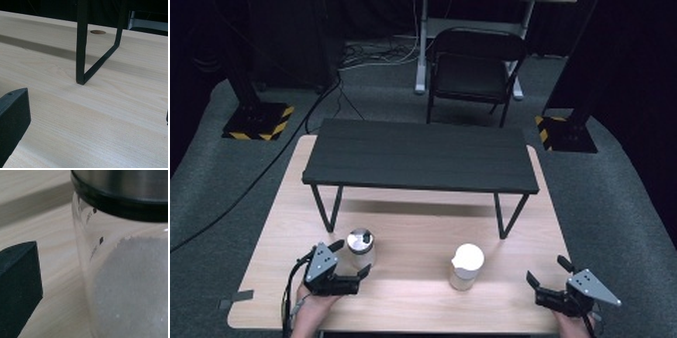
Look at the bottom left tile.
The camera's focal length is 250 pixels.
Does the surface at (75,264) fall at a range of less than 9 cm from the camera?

no

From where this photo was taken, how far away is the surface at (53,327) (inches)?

5.9 in

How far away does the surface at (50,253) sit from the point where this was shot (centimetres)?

19.6 cm

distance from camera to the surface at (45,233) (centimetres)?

21.5 cm

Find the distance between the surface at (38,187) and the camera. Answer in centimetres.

27.3 cm

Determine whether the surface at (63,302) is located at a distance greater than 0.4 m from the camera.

no

